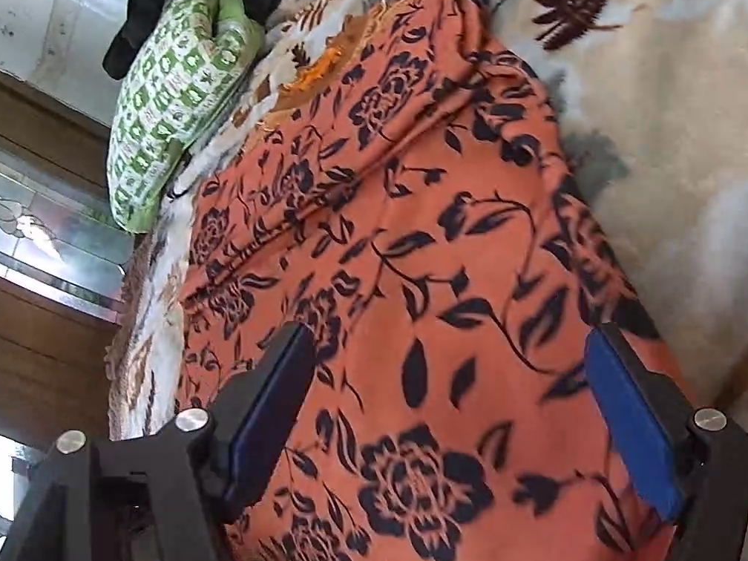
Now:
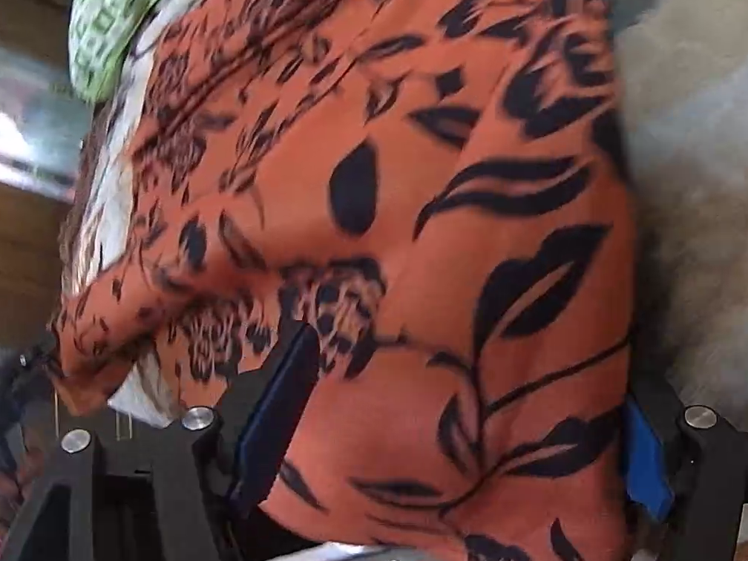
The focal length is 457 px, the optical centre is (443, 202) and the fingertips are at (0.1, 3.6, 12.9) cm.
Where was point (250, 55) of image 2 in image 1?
[286, 227]
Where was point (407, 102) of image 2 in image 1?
[435, 305]
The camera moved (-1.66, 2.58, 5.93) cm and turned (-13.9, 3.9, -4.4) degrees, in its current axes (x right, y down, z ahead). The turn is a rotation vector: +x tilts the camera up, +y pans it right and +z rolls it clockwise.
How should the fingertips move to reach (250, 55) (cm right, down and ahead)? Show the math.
Same point in image 1: (286, 227)
Lens distortion: too large to triangulate
Depth ≈ 29.0 cm
Right of the camera ≈ -13.7 cm
Down from the camera ≈ -10.4 cm
From the fingertips = (right, down, depth) - fingertips = (-13.7, -10.4, 29.0) - (0.1, 3.6, 12.9) = (-13.8, -14.0, 16.1) cm
Would the fingertips close on that exact spot? no
